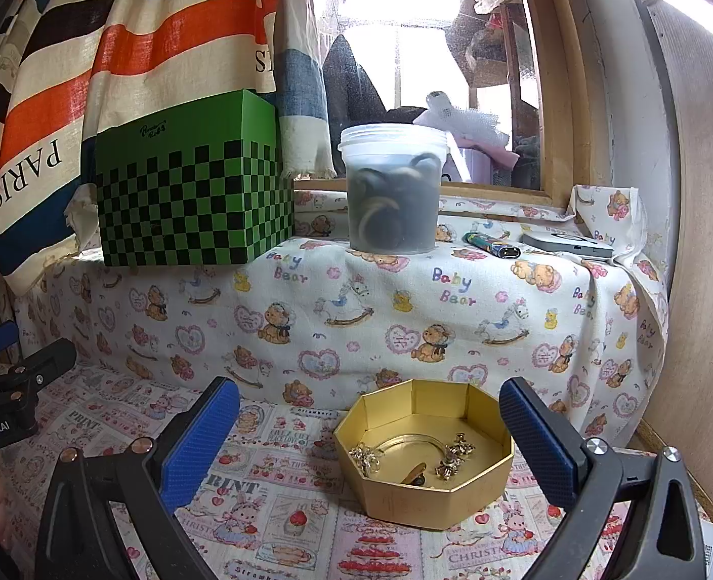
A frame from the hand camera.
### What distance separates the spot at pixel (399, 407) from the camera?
0.255 meters

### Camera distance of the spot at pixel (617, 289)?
0.208 meters

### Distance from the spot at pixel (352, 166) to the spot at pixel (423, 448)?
0.233 meters

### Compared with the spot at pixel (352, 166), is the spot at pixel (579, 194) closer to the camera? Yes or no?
No

